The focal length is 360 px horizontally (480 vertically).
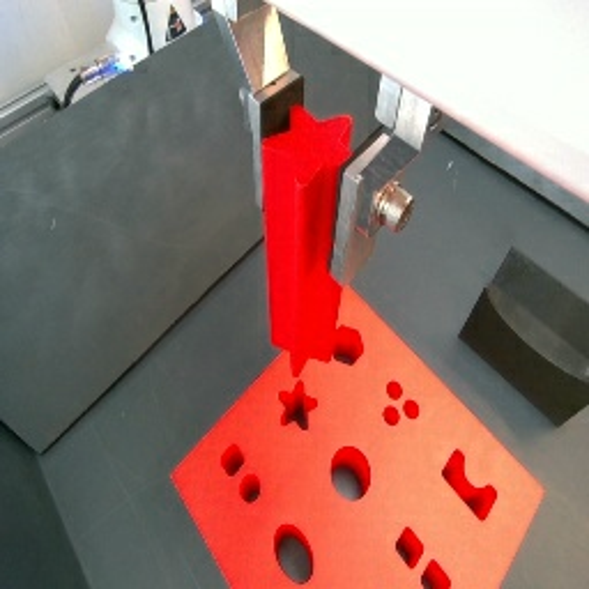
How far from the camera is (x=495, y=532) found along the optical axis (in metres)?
0.292

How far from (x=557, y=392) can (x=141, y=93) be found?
0.504 m

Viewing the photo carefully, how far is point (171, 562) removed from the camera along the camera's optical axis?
0.331 meters

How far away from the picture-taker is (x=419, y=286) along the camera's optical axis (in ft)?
1.507

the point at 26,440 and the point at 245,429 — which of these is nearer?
the point at 245,429

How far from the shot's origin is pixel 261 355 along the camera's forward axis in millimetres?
423

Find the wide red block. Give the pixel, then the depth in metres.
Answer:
[369, 426], 0.332 metres

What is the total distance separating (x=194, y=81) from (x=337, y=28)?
0.399 metres

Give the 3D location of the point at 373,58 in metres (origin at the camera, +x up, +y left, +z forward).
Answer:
(0.040, -0.019, 0.080)

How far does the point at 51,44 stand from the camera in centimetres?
67.1

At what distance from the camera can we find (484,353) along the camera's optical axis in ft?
1.337

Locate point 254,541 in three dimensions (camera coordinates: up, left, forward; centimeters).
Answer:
(-15.1, 2.7, 29.4)

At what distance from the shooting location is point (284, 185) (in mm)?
130

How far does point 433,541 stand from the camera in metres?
0.290

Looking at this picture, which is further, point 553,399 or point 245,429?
point 553,399

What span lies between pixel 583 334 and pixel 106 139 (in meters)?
0.550

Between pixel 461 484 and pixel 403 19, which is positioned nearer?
pixel 403 19

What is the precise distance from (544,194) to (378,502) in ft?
1.396
